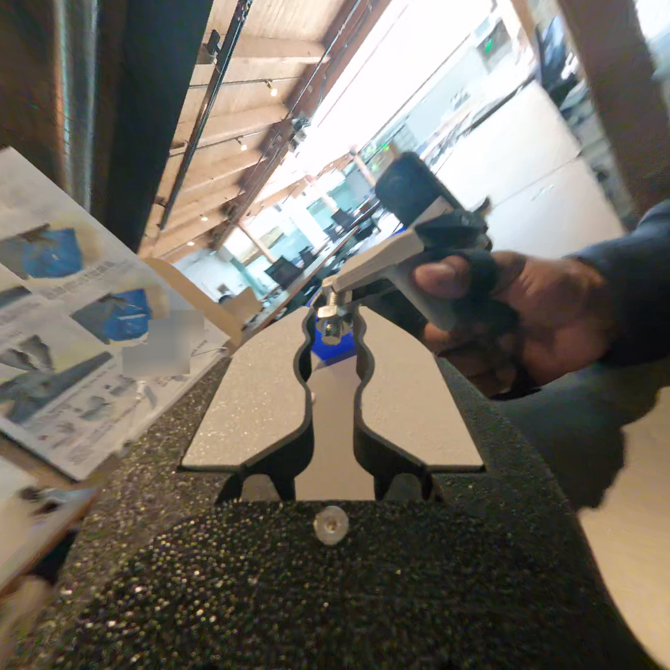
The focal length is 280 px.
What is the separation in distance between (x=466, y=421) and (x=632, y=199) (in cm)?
193.5

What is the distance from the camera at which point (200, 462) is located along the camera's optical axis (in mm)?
63

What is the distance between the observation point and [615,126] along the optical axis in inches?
47.40

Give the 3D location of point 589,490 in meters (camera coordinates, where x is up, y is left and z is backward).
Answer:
(-0.086, -0.140, -0.155)

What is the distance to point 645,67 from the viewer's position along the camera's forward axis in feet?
3.526

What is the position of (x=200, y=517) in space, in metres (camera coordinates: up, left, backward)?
(-0.032, 0.024, -0.050)

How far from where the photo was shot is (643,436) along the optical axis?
157 millimetres

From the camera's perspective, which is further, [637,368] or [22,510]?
[22,510]

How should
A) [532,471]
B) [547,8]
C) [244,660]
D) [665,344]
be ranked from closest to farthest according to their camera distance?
[244,660], [532,471], [665,344], [547,8]

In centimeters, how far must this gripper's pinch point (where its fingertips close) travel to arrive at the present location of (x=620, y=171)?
187.3

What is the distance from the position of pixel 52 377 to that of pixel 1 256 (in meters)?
0.187

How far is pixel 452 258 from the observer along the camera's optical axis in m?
0.152

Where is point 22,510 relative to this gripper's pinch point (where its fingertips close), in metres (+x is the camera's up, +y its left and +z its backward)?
(-2.898, 5.144, -4.485)

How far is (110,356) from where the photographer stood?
42.4cm

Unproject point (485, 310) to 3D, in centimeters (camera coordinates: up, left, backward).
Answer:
(1.4, -8.8, -16.5)

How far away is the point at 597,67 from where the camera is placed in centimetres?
112.7

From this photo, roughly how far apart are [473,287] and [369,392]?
10.6cm

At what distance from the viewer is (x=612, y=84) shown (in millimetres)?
1135

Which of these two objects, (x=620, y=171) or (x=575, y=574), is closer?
(x=575, y=574)

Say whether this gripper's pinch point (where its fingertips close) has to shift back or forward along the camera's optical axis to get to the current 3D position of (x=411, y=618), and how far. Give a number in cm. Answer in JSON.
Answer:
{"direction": "back", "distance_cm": 10.3}

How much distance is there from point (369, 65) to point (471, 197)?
6069mm

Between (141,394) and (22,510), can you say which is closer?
(141,394)

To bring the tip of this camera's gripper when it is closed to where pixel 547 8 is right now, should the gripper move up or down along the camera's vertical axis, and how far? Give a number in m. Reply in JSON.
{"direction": "up", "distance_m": 4.606}

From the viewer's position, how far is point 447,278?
145 mm

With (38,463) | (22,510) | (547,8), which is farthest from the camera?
(22,510)

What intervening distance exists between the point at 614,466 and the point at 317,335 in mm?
427

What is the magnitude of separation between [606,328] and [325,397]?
1.166 ft
